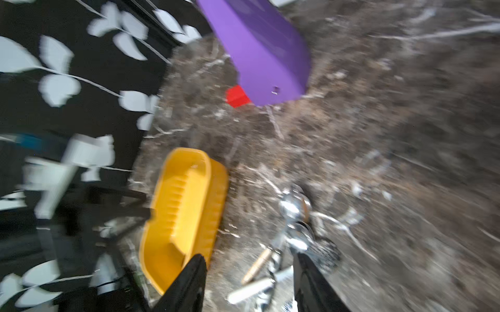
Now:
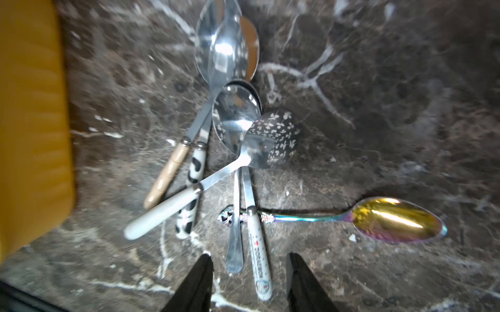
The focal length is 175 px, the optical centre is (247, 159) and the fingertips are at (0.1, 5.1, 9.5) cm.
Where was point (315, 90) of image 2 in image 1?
[347, 232]
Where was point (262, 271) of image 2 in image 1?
out of view
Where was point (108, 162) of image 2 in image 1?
[228, 250]
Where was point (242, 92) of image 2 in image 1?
[301, 227]
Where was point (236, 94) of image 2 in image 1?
[296, 230]
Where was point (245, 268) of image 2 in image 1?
out of view
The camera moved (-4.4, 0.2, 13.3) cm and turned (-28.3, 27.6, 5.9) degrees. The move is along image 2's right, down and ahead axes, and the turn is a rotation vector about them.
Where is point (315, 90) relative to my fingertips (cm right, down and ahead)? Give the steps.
In image 1: (347, 232)
Lens distortion: small
Corrected for the turn = (347, 232) rotated by (28.3, -27.6, -5.9) degrees = (251, 132)
Parallax in x = 251 - 315 = -64 px
Pixels from centre = 251 - 247 = 4 px
Depth = (focal length * move right - pixels from centre * move ahead) / parallax = (175 * (-4.4) - 4 * 13.3) / (-64) = (-770 - 53.2) / (-64) = -823.2 / (-64) = 12.9 cm
Right of the camera ≈ 5.0 cm
Down from the camera ≈ -4.8 cm
Offset = (right, down, depth) - fingertips = (5.0, -4.8, 12.9) - (0.1, 5.1, 9.5) = (4.9, -9.9, 3.4) cm
Would closing now pinch that exact spot? no
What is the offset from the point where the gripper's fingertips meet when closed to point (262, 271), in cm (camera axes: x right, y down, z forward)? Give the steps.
In image 1: out of view, so can't triangulate
Depth ≈ 15.7 cm
Right of the camera ≈ 1.3 cm
Down from the camera ≈ 9.3 cm
Offset = (right, down, depth) - fingertips = (1.3, 9.3, 15.7) - (0.1, 5.1, 9.5) = (1.2, 4.2, 6.2) cm
Would closing now pinch that exact spot? no
